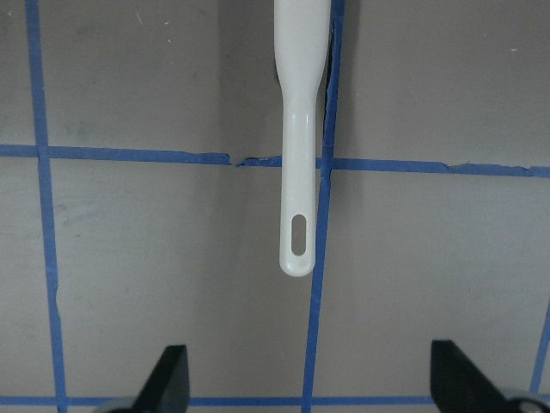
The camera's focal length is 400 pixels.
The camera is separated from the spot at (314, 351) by 39.0 cm.
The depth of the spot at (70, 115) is 32.3 cm.
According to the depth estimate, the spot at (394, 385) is 40.5 cm from the camera.
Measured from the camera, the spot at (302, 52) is 27.2 cm away.
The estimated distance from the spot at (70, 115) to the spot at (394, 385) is 39.3 cm.
